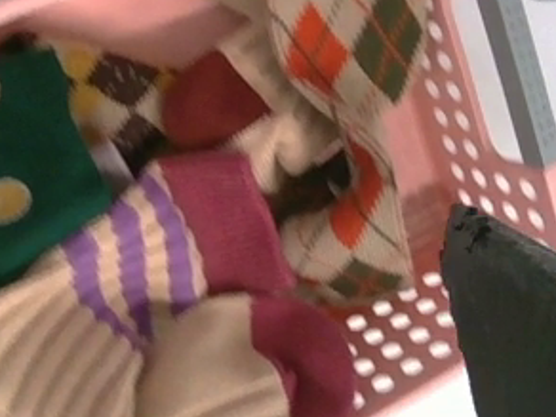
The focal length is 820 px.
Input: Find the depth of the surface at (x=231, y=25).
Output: roughly 36.1 cm
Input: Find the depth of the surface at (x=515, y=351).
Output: roughly 12.0 cm
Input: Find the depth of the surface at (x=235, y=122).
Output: roughly 33.3 cm
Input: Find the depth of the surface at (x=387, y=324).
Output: roughly 39.4 cm
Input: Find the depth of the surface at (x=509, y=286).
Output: roughly 12.1 cm
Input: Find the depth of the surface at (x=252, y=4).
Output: roughly 34.0 cm
